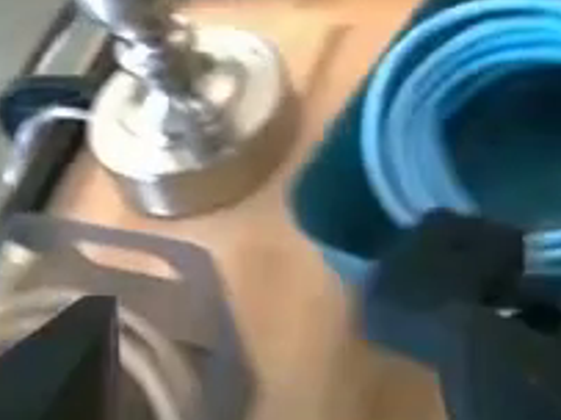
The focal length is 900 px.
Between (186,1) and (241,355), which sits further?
(186,1)

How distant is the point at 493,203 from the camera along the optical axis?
0.452m

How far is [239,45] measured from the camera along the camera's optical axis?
54.0 centimetres

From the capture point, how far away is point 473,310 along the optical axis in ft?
0.345

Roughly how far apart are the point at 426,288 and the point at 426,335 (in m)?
0.014

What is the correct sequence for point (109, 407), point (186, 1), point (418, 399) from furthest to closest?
point (186, 1) > point (418, 399) > point (109, 407)

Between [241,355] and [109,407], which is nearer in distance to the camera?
[109,407]

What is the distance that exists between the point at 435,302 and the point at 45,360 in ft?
0.663

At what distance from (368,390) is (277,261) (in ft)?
0.310

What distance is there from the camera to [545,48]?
432mm

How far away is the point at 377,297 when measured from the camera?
0.942ft

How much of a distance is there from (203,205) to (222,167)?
2.7 cm

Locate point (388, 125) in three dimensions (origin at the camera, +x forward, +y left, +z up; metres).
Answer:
(0.422, -0.049, 0.039)

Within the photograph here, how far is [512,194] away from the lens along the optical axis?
1.482 ft

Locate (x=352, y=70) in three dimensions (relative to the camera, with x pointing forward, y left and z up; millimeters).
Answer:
(558, -43, 86)

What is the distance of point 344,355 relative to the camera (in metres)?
0.428

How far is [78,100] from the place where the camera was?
57.1 cm
